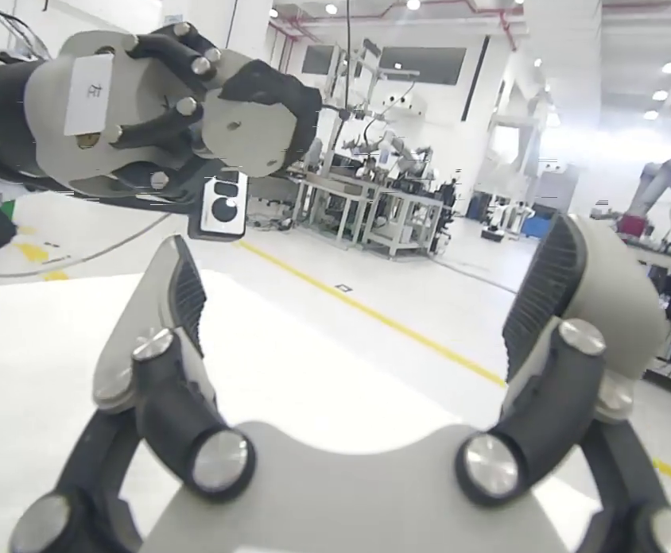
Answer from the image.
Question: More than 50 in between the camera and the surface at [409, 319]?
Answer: yes

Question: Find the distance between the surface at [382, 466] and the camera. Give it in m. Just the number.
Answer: 0.062

